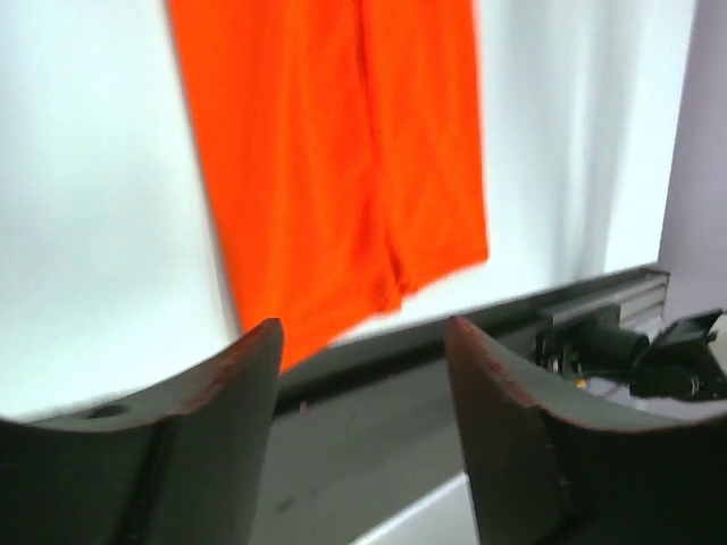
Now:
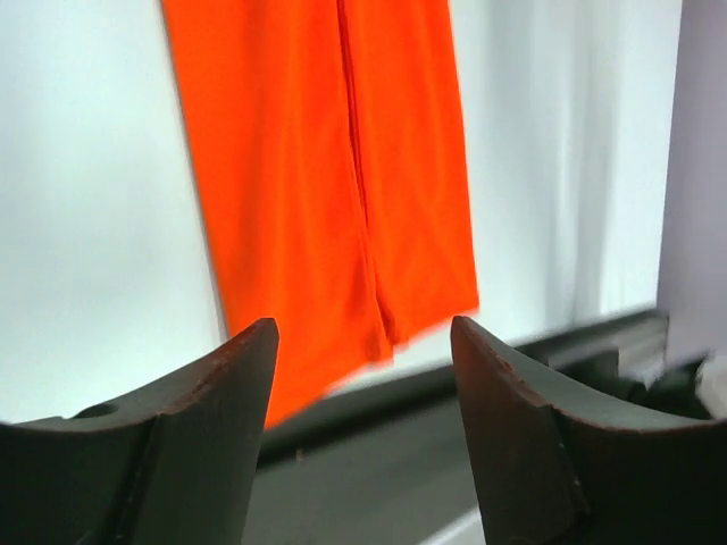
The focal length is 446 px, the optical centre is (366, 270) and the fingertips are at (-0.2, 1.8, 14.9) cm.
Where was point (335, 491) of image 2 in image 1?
[339, 443]
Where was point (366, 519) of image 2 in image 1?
[369, 473]
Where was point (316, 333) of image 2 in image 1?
[322, 278]
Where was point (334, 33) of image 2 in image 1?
out of view
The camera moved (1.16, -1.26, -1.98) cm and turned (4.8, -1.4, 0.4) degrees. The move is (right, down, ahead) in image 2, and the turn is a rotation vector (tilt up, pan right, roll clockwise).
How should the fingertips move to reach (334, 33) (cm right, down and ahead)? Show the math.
Match in image 1: out of view, so can't triangulate
Depth ≈ 25.6 cm
Right of the camera = (x − centre x) × depth / focal length = (334 − 366) × 25.6 / 446 = -1.8 cm
Down from the camera = (y − centre y) × depth / focal length = (33 − 270) × 25.6 / 446 = -13.6 cm
From the fingertips = (right, down, depth) − fingertips = (-1.8, -13.6, 25.6) − (-0.2, 1.8, 14.9) = (-1.6, -15.4, 10.7) cm
Between the fingers? no
